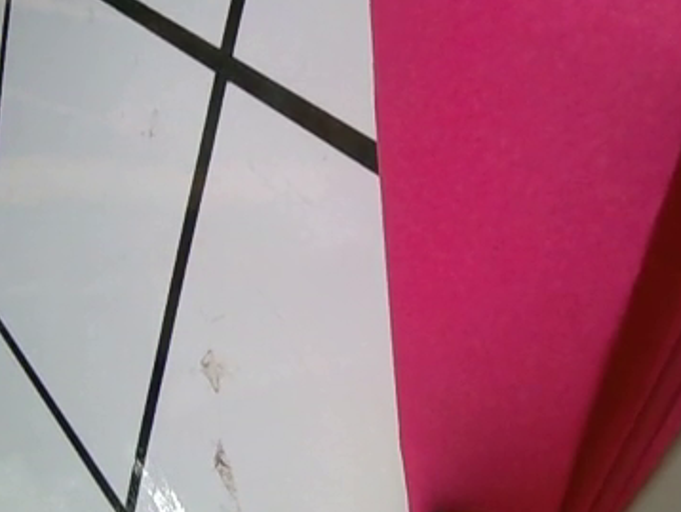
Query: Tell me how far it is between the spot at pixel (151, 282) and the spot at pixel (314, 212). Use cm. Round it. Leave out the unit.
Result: 5
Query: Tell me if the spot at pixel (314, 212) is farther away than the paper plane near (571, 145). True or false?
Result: true
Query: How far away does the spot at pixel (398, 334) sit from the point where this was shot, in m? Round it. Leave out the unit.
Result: 0.09
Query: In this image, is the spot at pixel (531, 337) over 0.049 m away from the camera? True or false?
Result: true
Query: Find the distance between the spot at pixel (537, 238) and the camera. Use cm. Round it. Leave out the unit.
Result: 7
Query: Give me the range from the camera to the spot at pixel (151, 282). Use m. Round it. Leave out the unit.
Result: 0.15
